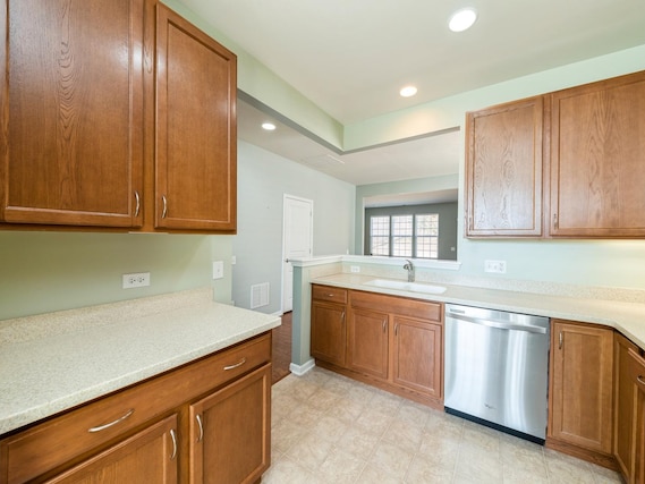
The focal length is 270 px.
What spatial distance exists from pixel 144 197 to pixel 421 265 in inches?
90.3

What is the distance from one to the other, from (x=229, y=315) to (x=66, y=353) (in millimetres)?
655

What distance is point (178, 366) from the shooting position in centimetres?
109

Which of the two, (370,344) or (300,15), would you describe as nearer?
(300,15)

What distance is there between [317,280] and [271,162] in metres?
2.34

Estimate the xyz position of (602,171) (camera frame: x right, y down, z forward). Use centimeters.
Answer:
(183, -46, 167)

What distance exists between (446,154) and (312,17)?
321 centimetres

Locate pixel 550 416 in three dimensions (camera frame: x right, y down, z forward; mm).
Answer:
(1446, 1105, 1640)

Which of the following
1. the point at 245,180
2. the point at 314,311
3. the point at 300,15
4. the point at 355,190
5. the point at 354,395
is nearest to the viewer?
the point at 300,15

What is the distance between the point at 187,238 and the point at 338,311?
1.45 metres

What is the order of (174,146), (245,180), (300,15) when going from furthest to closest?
(245,180) → (300,15) → (174,146)

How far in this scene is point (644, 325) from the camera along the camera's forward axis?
52.9 inches

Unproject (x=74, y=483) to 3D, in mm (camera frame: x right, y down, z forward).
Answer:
(-742, 727, 855)

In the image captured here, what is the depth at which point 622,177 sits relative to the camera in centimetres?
162

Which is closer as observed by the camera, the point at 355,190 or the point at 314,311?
the point at 314,311

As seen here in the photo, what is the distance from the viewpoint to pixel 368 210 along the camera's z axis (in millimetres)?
9442

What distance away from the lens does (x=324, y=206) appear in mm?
5500

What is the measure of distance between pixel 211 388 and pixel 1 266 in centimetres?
99

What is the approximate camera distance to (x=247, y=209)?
392 centimetres

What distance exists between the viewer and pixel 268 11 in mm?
1608

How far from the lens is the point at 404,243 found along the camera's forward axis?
885 cm

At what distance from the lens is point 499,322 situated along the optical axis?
5.82ft

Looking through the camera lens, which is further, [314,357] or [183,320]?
[314,357]
